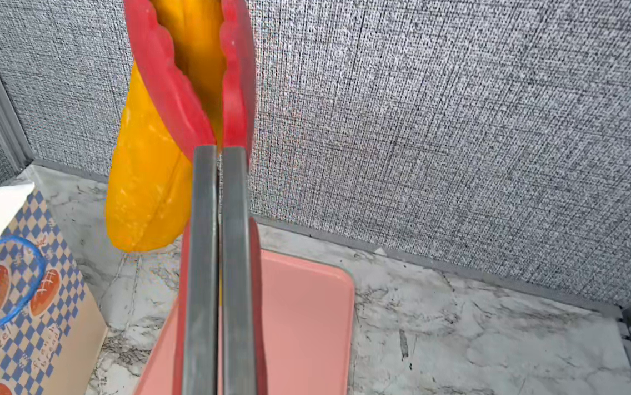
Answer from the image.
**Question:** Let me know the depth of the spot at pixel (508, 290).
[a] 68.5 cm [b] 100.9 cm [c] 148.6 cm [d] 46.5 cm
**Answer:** [a]

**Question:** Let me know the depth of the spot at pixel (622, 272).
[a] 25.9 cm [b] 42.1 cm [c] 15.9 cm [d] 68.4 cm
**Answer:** [d]

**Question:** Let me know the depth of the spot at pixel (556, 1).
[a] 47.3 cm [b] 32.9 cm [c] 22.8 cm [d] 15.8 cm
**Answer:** [a]

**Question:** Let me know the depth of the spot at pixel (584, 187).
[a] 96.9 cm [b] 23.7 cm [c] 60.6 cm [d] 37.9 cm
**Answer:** [c]

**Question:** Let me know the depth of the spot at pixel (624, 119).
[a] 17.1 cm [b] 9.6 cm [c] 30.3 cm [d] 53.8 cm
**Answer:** [d]

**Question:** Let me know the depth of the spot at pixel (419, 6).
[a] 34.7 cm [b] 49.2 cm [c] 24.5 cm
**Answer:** [b]

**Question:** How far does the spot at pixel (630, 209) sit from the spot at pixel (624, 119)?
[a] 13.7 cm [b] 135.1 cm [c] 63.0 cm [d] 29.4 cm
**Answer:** [a]

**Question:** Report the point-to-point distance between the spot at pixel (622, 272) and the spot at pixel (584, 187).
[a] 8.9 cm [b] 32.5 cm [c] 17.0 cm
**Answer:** [c]

